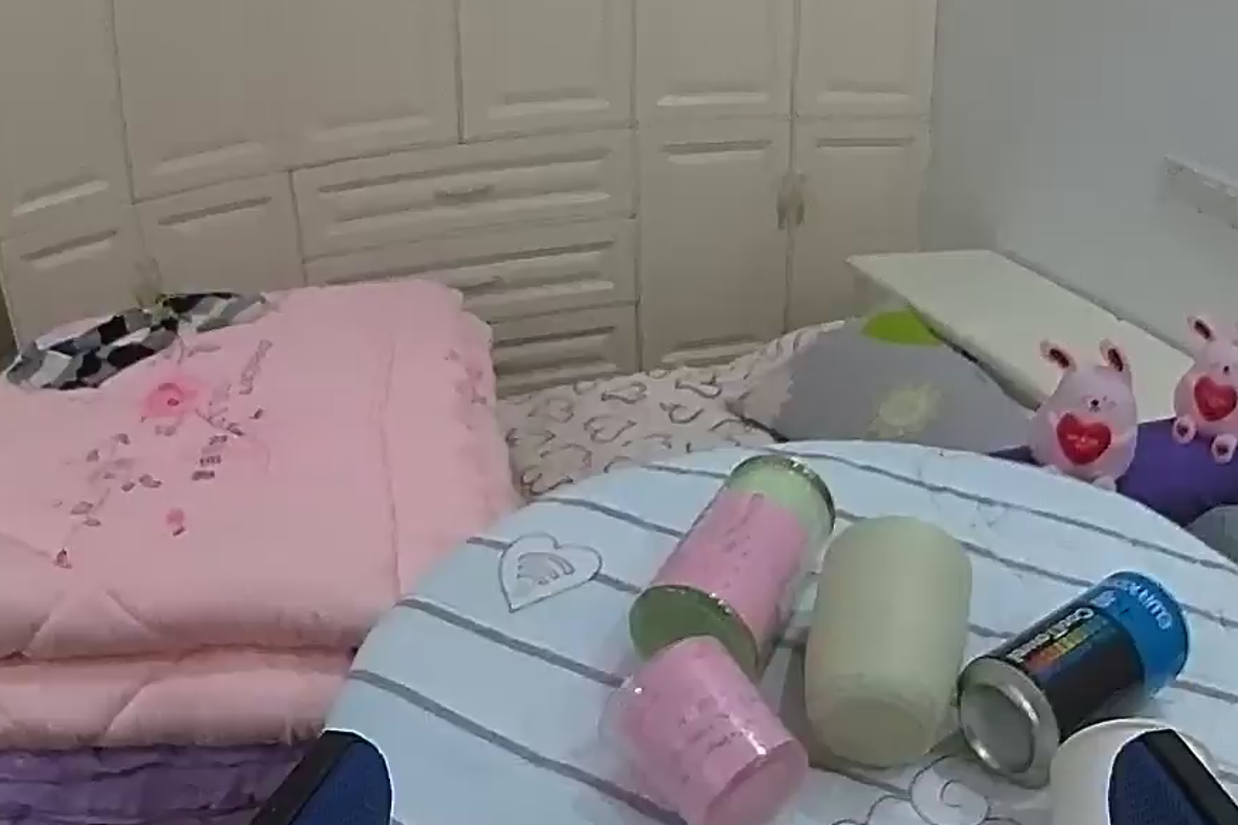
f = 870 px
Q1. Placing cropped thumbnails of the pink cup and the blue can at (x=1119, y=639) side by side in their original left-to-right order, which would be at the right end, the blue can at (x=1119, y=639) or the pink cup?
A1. the blue can

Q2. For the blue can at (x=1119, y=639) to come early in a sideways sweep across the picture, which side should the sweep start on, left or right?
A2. right

